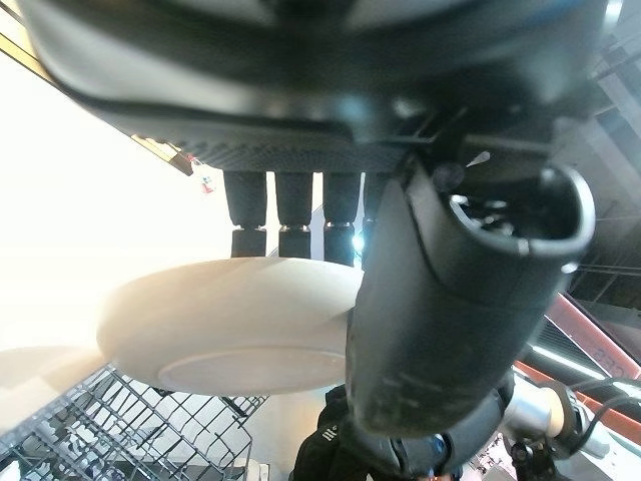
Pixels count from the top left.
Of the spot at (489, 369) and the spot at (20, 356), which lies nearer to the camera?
the spot at (489, 369)
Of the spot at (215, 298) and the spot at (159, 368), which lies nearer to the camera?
the spot at (215, 298)
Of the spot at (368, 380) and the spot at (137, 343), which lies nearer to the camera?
the spot at (368, 380)
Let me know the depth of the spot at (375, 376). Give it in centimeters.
7.4 centimeters
